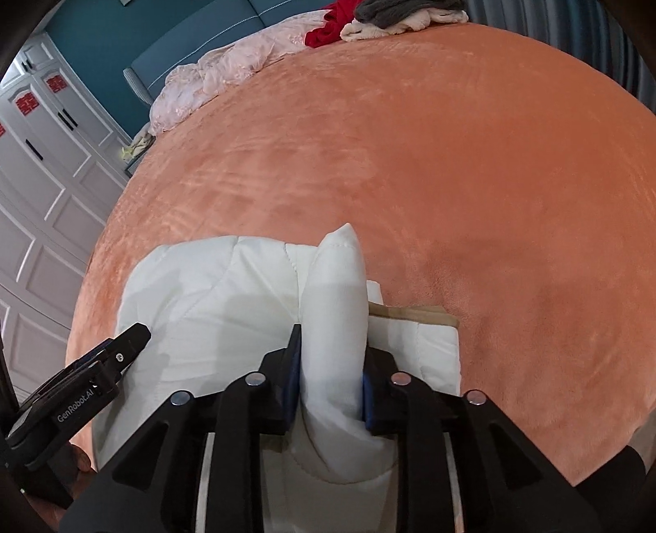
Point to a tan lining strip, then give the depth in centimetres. (x=410, y=314), 11 cm
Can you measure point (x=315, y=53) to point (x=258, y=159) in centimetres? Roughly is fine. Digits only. 77
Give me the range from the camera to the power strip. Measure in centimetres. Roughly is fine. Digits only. Power strip not found
